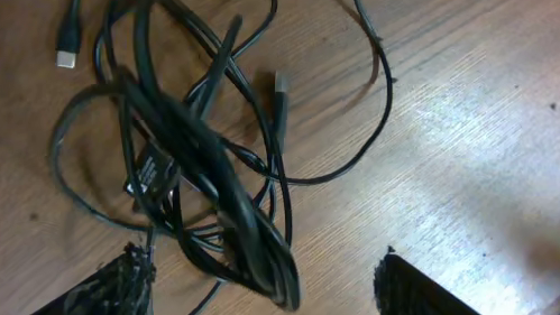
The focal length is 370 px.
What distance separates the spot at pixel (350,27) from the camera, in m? ~0.235 meters
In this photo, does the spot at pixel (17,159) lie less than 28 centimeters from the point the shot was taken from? Yes
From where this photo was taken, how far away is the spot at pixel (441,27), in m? ~0.258 meters
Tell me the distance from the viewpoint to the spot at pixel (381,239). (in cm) ~27.4 centimeters
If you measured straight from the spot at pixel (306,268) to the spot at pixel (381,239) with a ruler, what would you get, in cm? ~6.1 centimeters
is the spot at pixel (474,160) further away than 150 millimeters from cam Yes
